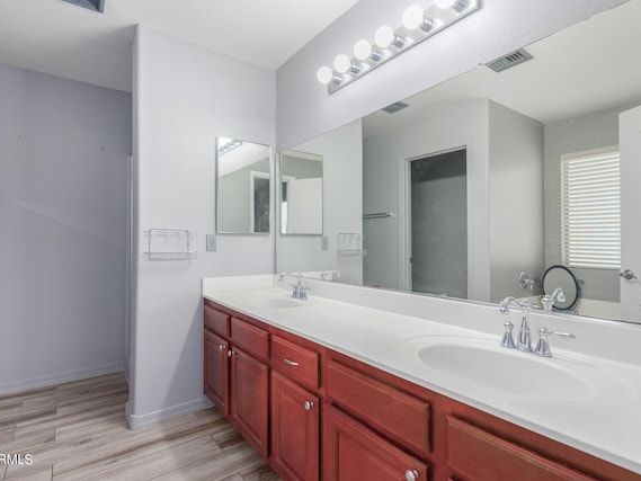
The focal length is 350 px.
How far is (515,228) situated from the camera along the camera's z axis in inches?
52.6

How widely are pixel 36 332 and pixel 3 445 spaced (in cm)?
98

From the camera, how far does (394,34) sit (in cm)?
167

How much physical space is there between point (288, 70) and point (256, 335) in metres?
1.88

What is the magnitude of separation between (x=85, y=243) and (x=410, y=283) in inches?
105

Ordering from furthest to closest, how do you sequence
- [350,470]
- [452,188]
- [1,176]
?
[1,176] > [452,188] > [350,470]

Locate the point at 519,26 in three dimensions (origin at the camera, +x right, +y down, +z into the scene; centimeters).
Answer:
(71, -76, 127)

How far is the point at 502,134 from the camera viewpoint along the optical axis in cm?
139

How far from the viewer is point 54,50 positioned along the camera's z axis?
2374 millimetres

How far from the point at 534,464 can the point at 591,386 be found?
322 mm

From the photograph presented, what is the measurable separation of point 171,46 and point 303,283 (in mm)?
1748

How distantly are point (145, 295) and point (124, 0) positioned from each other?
1.66 meters

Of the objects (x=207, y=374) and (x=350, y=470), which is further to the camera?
(x=207, y=374)

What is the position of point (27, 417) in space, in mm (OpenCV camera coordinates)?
(-1894, 1144, 2250)

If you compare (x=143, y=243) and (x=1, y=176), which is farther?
(x=1, y=176)

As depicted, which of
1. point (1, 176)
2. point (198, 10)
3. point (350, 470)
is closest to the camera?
point (350, 470)

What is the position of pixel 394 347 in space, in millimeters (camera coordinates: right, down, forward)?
(250, 360, 1194)

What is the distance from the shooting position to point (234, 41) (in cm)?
229

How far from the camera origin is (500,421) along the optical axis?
2.54 feet

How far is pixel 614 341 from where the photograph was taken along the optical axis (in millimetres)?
1062

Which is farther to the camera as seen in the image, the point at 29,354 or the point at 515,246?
the point at 29,354

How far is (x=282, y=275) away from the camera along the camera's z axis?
2529 mm

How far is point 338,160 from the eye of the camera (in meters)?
2.15
